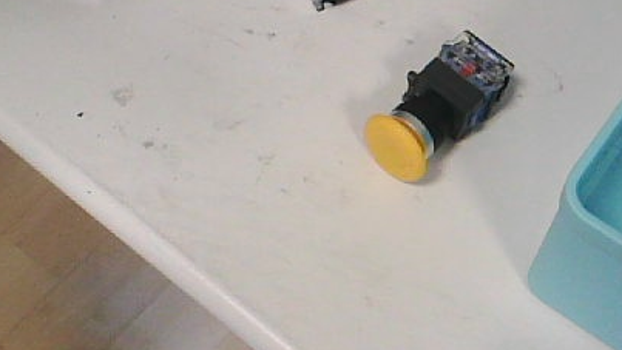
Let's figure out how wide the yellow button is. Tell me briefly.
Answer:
The yellow button has a width of 3.8 centimetres.
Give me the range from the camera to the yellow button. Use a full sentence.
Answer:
The photo places the yellow button at a depth of 37.0 centimetres.
